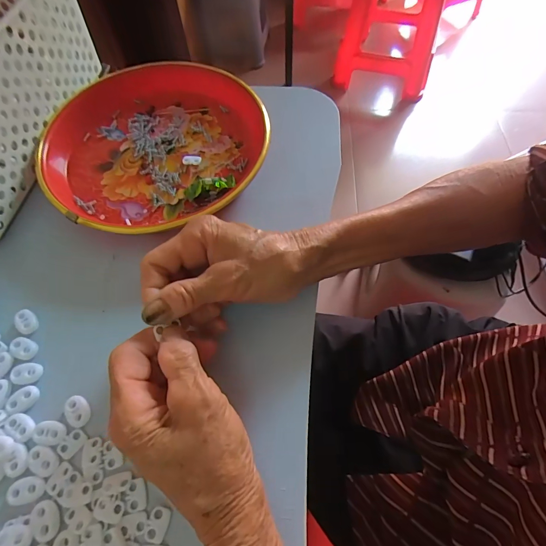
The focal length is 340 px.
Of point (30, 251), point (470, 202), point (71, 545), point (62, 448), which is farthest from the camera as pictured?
point (30, 251)

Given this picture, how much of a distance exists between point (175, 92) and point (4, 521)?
0.398 meters

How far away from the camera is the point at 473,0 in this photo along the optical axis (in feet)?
5.790

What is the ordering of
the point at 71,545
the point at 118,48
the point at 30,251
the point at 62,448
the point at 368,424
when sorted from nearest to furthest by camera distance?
the point at 71,545 < the point at 62,448 < the point at 30,251 < the point at 368,424 < the point at 118,48

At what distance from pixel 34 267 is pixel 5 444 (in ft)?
0.466

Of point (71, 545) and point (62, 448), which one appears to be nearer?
point (71, 545)

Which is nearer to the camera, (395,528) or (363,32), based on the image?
(395,528)

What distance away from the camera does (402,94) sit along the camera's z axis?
154.9 cm

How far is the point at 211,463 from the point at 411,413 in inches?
9.78

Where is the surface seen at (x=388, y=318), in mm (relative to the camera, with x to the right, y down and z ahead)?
(143, 57, 418)

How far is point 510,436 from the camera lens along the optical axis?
0.237 metres

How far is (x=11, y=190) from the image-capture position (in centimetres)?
30.5

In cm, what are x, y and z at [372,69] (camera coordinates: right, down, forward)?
(42.6, -86.8, 144.5)

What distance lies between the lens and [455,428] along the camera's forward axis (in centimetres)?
25.6

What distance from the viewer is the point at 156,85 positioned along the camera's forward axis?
0.374 m

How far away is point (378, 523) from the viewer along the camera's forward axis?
301mm

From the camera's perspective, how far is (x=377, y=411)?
0.351m

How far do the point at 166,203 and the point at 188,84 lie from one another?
0.155 metres

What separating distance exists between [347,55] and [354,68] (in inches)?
6.45

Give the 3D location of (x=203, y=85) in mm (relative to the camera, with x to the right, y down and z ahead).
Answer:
(-77, -207, 373)

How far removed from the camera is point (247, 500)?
17.4cm

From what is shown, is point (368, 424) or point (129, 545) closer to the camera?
point (129, 545)

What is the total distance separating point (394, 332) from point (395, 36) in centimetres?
239.1
